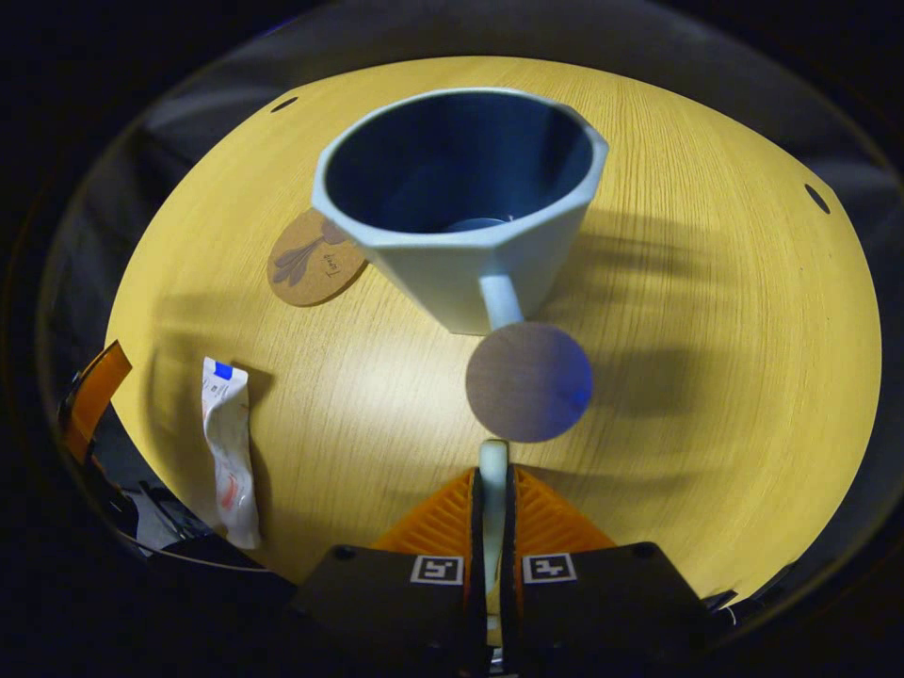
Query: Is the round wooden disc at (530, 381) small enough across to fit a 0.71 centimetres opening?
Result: no
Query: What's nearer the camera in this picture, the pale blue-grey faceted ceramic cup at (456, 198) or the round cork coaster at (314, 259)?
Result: pale blue-grey faceted ceramic cup
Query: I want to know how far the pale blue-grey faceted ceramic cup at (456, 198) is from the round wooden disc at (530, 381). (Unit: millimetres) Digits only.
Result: 106
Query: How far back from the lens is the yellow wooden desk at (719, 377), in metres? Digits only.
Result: 0.122
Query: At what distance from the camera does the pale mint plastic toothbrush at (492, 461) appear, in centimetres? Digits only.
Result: 11.8
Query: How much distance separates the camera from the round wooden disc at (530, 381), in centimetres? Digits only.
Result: 3.9
